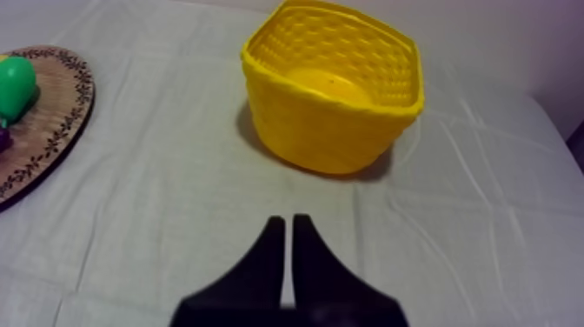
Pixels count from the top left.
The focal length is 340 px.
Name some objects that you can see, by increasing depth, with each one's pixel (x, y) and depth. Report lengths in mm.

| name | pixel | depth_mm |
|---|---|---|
| round wooden board | [51, 127] | 299 |
| yellow basket | [330, 87] | 462 |

